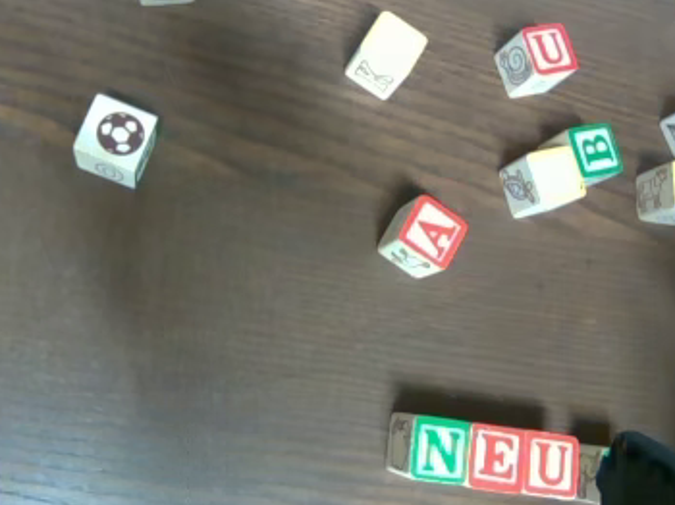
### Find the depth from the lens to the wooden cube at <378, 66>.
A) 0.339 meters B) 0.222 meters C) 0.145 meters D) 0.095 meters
A

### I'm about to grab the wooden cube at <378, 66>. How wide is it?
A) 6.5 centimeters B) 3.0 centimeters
B

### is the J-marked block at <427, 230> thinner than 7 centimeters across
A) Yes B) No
A

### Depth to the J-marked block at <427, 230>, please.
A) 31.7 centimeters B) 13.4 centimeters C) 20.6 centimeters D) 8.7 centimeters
A

